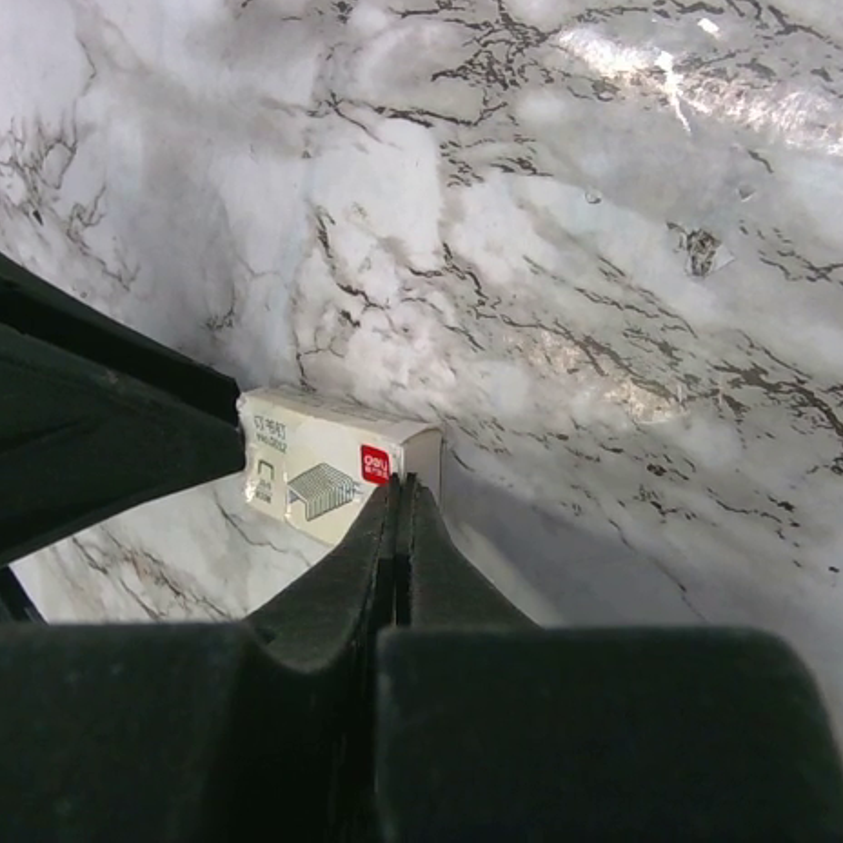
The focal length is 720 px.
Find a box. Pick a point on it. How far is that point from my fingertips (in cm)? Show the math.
Where the fingertips would meet: pixel (404, 505), depth ≈ 14.9 cm
Box: pixel (322, 453), depth ≈ 16.1 cm
Forward = object depth - fingertip depth = 16.1 - 14.9 = 1.2 cm
Right of the fingertips ≈ -1.9 cm
Down from the fingertips ≈ -1.0 cm
Distance = √(forward² + right² + down²) = √(1.2² + (-1.9)² + (-1.0)²) = 2.5 cm
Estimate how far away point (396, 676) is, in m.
0.033
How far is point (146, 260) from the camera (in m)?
0.227
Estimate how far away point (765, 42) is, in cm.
10.5
